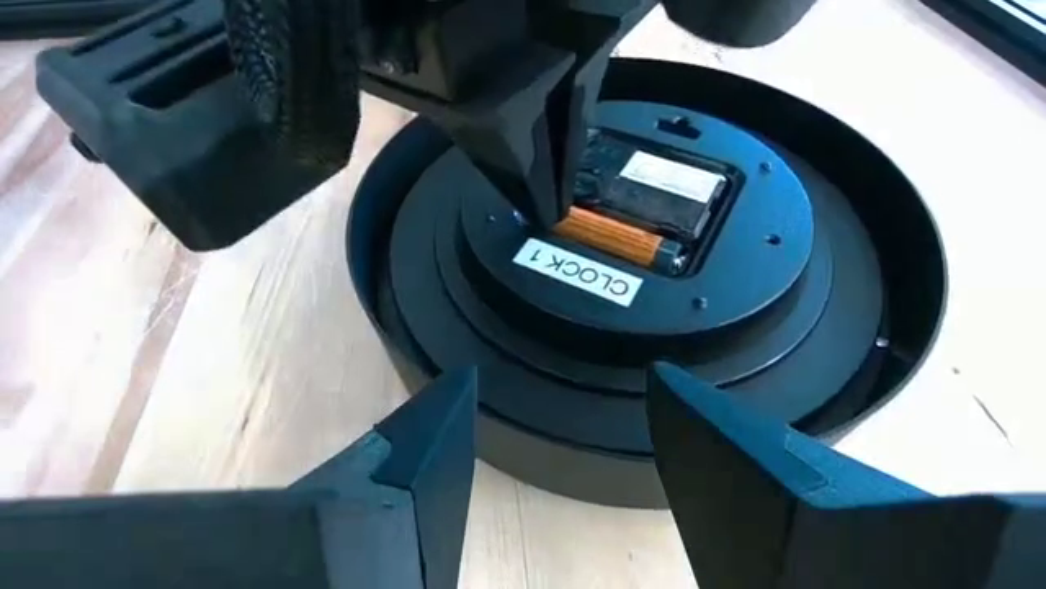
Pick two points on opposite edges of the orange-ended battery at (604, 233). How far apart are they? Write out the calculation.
Physical span ≈ 3.2 cm
Opposite edges: (565, 219), (657, 253)
Span in the image = √((657 − 565)² + (253 − 219)²) = 98 px
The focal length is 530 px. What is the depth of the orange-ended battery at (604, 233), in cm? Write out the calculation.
Distance = focal length × physical span ÷ span in the image = 530 × 3.2 ÷ 98 = 17.3 cm
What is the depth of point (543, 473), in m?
0.157
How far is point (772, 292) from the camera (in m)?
0.159
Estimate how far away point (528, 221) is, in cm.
17.2
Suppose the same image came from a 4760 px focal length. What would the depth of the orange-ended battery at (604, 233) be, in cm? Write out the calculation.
Distance = focal length × physical span ÷ span in the image = 4760 × 3.2 ÷ 98 = 155.4 cm
